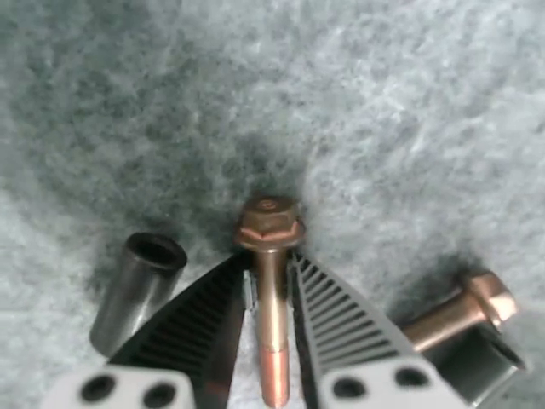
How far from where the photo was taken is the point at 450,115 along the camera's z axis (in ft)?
0.35

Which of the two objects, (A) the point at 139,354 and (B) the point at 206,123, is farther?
(B) the point at 206,123

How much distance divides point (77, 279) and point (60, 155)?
1.54 inches

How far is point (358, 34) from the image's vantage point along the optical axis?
0.10m

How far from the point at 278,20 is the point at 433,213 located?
7.1 centimetres

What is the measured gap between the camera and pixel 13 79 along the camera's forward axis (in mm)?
96

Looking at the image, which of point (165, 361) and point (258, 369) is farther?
point (258, 369)

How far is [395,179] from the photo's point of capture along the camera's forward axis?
11.3 cm

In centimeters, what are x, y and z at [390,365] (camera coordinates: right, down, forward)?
(2.3, 3.2, 7.6)

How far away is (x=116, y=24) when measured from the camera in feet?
0.30

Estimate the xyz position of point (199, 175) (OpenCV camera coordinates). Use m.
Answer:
(-0.021, -0.008, 0.109)

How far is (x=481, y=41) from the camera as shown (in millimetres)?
101

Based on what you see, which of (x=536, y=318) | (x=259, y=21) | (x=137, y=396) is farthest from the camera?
(x=536, y=318)

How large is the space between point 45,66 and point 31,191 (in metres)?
0.03

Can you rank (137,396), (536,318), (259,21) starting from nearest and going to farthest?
(137,396) < (259,21) < (536,318)

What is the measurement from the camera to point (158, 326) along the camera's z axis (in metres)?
0.09

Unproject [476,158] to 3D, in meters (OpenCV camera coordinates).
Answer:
(0.059, -0.013, 0.112)

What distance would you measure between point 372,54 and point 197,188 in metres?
0.06

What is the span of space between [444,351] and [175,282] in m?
0.10

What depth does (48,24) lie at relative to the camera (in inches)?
3.62

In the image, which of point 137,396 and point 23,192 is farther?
point 23,192

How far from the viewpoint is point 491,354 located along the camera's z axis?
126 mm

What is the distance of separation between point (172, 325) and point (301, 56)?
0.246ft
